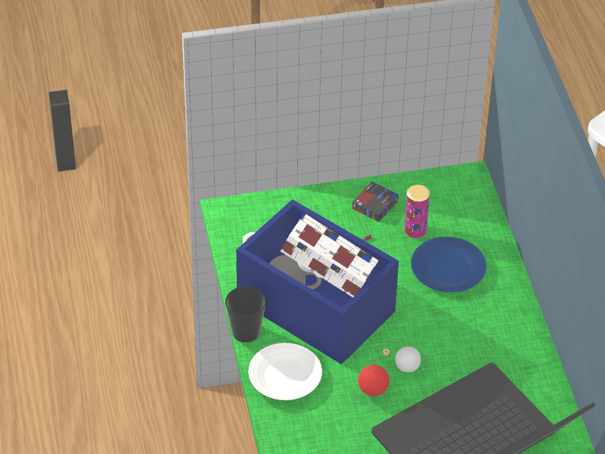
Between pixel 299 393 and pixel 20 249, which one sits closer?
pixel 299 393

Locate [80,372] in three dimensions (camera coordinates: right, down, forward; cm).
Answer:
(-61.0, 40.0, 545.5)

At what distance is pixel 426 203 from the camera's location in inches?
179.99

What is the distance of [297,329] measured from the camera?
4.422 meters

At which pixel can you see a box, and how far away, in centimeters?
(375,201), 469.9 centimeters

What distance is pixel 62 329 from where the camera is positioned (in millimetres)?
5560

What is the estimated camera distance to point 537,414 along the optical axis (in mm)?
4287

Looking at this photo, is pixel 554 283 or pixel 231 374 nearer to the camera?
pixel 554 283

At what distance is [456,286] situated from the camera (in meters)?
4.539

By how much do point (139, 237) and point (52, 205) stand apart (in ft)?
0.967

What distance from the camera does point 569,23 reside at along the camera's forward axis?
6.485 m

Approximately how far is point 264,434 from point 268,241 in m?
0.467

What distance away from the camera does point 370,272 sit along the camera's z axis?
444.7 cm

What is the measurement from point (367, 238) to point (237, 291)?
39.7 centimetres

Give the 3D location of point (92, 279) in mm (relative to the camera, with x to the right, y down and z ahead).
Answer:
(-601, 151, 5690)

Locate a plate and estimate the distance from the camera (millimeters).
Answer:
[448,264], 4594 millimeters

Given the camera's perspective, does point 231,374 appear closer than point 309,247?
No

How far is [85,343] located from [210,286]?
1.855ft

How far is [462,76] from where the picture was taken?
187.62 inches
